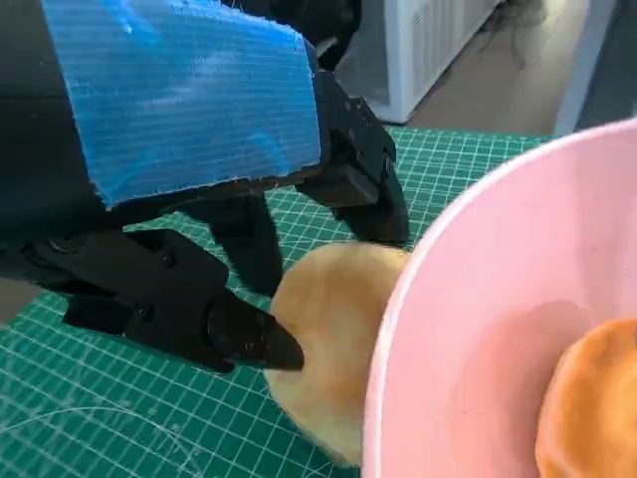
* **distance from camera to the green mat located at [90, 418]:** 18 cm
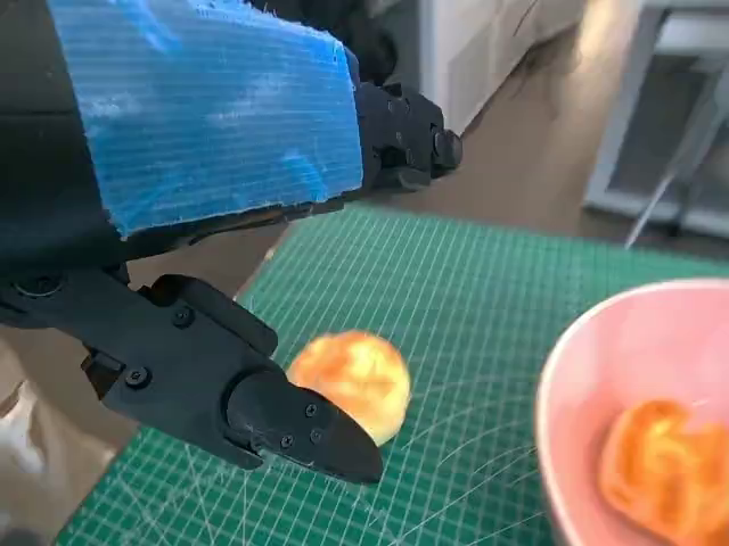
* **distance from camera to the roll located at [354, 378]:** 26 cm
